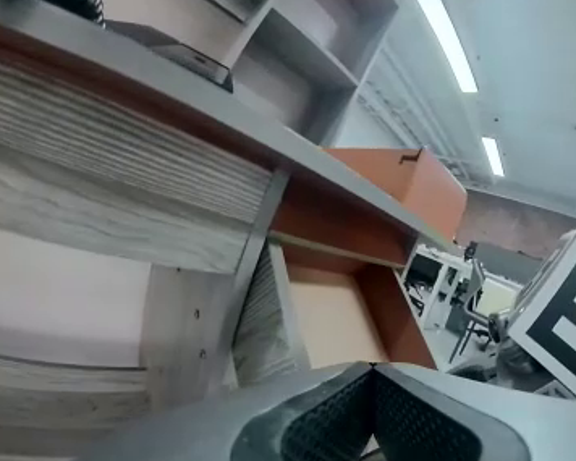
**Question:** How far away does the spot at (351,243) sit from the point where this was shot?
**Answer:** 22.3 centimetres.

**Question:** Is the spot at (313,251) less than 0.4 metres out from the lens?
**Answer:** Yes.

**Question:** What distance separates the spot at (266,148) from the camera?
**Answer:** 11.4 centimetres.

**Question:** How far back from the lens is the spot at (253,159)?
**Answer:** 15.0 centimetres.

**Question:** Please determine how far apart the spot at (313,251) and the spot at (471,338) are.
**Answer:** 290.9 centimetres.

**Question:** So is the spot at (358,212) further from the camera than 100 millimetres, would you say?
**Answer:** Yes.

